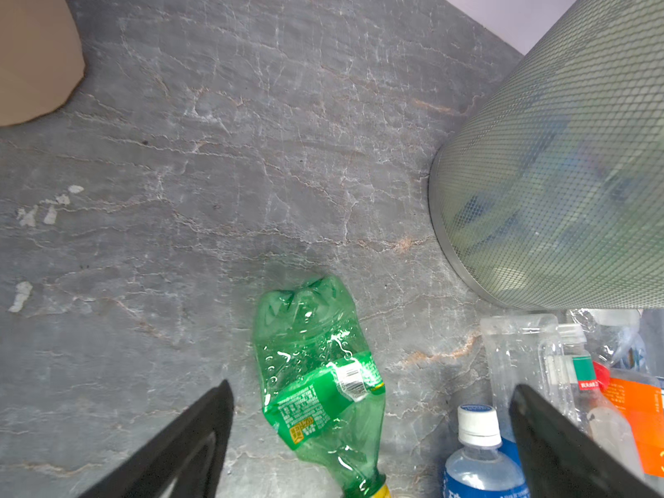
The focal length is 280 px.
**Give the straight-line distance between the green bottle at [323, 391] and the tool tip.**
5 in

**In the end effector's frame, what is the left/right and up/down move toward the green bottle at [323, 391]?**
left 1 in, down 4 in

